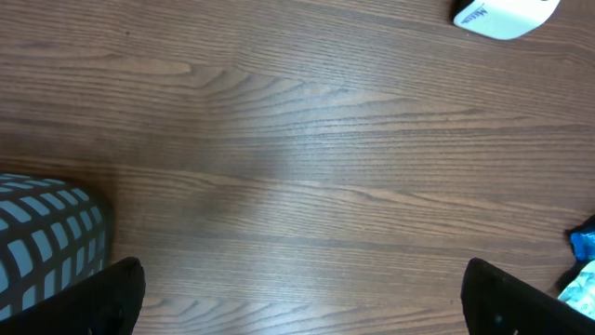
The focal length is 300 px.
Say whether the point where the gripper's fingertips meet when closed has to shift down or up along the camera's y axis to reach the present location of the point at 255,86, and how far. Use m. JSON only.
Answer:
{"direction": "up", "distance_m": 0.131}

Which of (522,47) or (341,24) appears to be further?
(522,47)

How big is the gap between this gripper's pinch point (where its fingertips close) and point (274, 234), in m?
0.291

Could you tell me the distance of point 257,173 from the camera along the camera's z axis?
14.48 inches

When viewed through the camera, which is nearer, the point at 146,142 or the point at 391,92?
the point at 146,142

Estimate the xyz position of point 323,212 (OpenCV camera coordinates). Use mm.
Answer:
(31, 56, 385)

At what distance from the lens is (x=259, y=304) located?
39.0 centimetres

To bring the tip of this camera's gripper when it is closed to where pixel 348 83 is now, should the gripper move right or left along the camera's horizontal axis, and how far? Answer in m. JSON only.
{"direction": "right", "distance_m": 0.060}

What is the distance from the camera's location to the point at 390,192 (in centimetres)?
39.4

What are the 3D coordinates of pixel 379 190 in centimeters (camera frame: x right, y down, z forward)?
(10.4, 2.8, 39.2)

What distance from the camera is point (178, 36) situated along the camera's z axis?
33.8 cm

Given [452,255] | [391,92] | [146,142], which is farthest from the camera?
[452,255]

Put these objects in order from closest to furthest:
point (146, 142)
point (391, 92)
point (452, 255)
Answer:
point (146, 142) < point (391, 92) < point (452, 255)

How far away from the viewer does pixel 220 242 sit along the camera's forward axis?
1.223 feet

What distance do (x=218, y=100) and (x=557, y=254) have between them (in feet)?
1.728

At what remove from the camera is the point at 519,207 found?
0.424m

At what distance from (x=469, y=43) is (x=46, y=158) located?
1.727 feet

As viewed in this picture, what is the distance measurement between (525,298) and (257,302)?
0.369m

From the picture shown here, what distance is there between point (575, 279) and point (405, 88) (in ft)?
1.234

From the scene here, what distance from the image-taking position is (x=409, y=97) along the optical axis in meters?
0.382

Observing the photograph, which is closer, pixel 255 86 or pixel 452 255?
pixel 255 86

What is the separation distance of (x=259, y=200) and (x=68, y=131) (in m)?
0.228

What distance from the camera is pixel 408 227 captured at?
404mm

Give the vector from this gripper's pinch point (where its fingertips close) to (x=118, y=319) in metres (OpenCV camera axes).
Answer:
(-0.051, 0.010, -0.009)

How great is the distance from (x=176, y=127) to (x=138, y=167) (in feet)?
0.209

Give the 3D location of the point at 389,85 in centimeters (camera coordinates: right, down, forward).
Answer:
(11.2, -10.4, 37.7)

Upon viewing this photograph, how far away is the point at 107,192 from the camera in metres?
0.348
